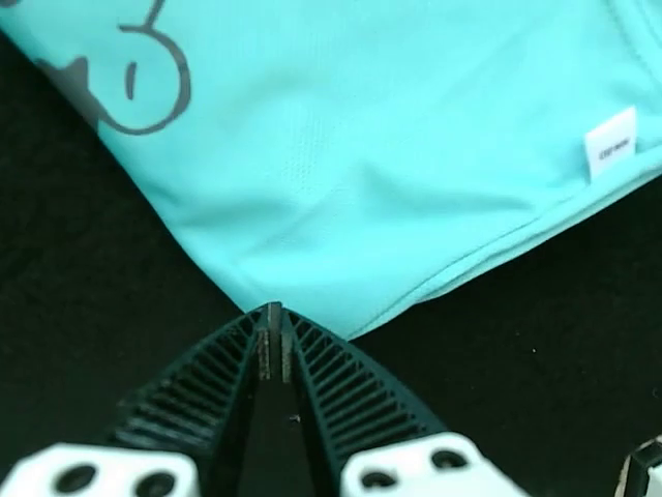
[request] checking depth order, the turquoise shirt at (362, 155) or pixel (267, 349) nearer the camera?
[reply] Pixel (267, 349)
